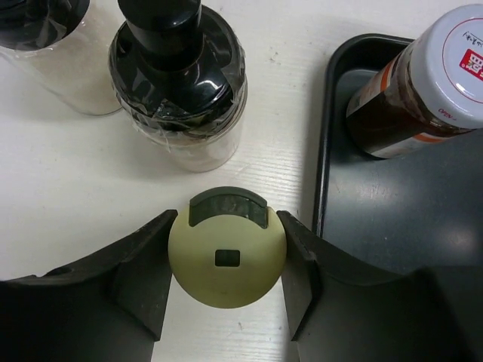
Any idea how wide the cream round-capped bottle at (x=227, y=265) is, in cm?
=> approx. 4.7 cm
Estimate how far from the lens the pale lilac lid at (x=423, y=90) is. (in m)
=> approx. 0.145 m
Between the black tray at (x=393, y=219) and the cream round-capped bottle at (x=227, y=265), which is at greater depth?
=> the black tray
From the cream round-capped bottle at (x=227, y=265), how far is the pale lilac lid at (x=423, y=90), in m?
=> approx. 0.128 m
